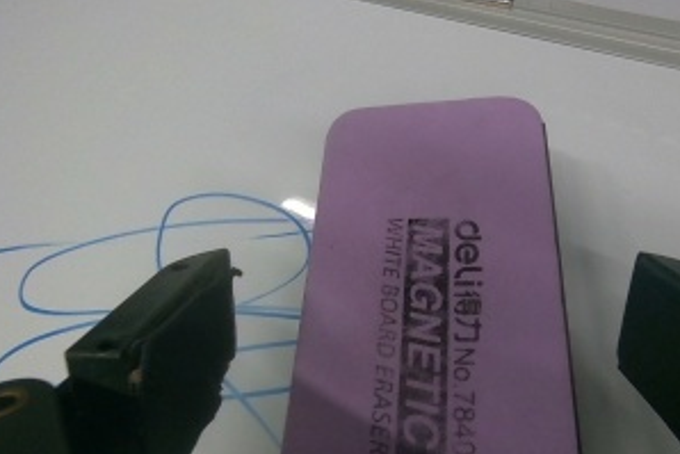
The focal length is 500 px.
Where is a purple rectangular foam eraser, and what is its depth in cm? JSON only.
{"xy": [430, 427], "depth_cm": 8.2}
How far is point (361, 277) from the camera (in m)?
0.097
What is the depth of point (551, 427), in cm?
7.9
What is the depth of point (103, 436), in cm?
6.5
